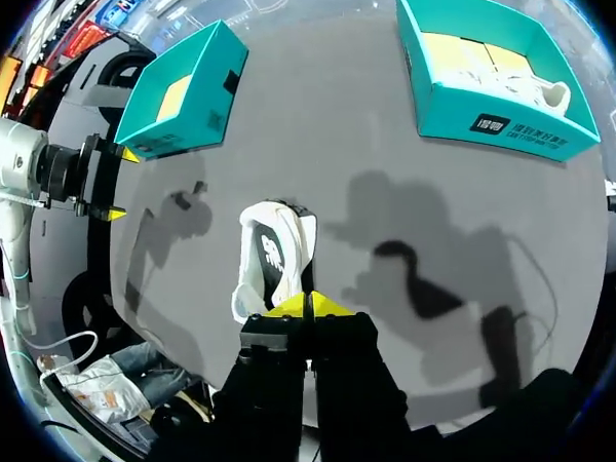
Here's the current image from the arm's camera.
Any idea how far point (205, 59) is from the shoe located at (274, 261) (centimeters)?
43 cm
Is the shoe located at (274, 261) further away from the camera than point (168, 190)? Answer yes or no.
No
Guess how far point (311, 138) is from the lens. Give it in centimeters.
36 cm
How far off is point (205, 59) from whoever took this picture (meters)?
0.31 m
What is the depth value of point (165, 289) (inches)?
19 in
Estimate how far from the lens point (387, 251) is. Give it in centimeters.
32 cm
